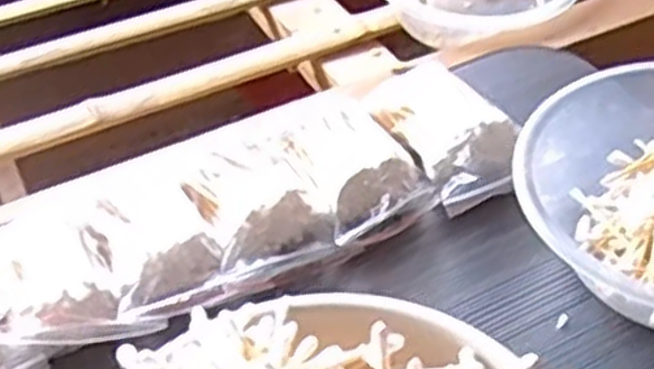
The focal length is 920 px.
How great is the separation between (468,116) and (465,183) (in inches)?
1.97

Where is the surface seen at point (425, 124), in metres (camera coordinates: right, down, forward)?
(0.056, -0.034, 0.521)

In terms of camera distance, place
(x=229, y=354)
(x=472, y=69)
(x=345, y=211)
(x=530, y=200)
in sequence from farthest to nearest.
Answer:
(x=472, y=69) > (x=345, y=211) > (x=530, y=200) > (x=229, y=354)

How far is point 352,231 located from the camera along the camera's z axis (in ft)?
1.549

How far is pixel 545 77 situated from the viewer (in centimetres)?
60.0

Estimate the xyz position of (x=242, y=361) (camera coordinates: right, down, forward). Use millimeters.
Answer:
(-31, 65, 343)

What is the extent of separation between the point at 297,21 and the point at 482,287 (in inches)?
14.00

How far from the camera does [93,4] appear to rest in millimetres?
803

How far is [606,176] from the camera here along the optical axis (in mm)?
478

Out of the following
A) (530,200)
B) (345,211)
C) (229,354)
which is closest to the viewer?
(229,354)

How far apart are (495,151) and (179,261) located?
0.575 ft

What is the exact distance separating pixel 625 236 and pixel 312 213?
0.160m

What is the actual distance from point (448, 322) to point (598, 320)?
0.345 ft

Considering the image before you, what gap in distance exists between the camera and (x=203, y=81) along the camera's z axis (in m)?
0.689

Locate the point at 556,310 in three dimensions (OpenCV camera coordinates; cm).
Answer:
(11.1, 6.1, 44.6)

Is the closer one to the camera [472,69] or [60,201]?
[60,201]

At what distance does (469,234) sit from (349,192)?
0.068m

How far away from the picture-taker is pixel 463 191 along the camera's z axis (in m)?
0.479

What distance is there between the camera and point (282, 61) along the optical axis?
2.310ft

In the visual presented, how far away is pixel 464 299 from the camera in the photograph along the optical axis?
0.459 m

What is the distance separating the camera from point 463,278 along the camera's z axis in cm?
46.9

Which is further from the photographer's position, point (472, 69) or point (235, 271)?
point (472, 69)

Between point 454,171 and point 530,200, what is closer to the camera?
point 530,200
